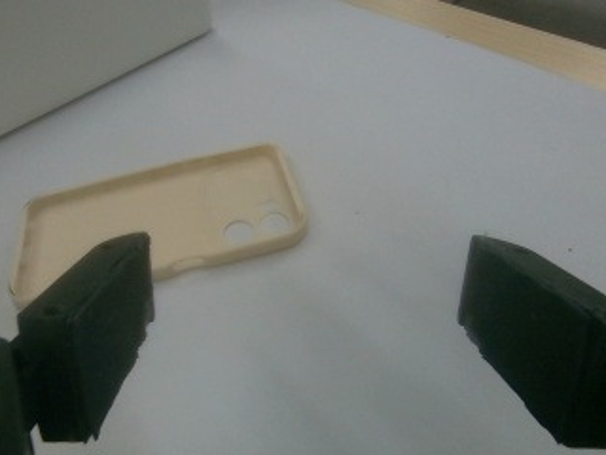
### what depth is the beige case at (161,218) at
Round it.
Around 10 inches.

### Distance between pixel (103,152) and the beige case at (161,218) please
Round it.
Around 3 inches.

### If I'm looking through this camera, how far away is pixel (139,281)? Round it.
Around 3 inches.

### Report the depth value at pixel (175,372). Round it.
Around 7 inches.

